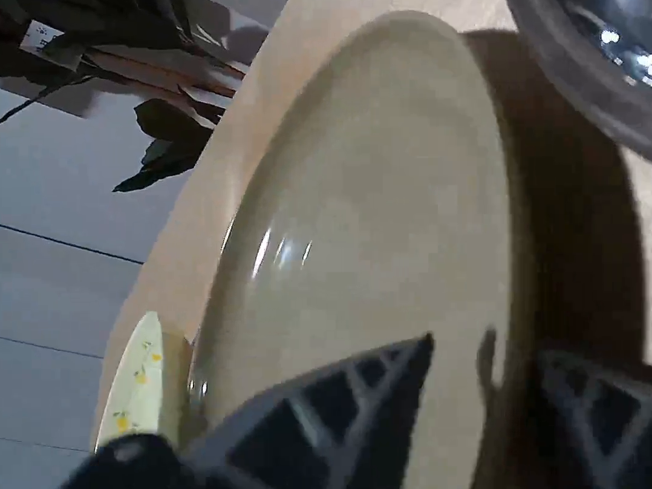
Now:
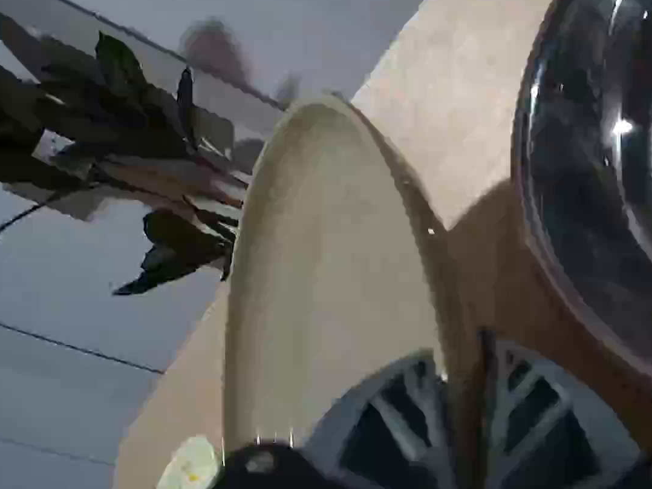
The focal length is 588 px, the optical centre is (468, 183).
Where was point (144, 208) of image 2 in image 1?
[137, 99]
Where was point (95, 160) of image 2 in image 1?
[85, 50]
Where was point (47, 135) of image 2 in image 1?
[34, 26]
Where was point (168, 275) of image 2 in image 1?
[166, 168]
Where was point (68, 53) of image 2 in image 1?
out of view
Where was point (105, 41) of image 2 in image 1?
out of view
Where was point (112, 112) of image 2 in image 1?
out of view
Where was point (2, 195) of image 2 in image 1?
out of view
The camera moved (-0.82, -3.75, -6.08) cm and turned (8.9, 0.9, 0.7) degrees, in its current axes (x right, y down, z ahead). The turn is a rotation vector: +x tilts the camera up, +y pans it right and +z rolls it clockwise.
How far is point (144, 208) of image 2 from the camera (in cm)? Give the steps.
In image 1: (137, 99)
Lens distortion: too large to triangulate
Depth by eye ~ 158.9 cm
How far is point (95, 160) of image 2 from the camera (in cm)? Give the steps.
In image 1: (85, 50)
Lens distortion: too large to triangulate
Depth by eye ~ 129.7 cm
